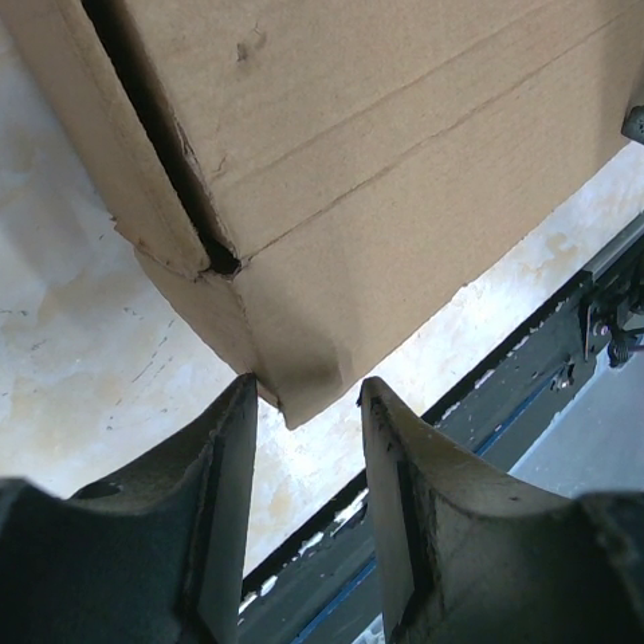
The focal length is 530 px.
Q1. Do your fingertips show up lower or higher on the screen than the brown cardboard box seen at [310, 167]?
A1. Lower

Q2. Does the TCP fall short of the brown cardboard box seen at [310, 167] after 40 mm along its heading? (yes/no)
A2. No

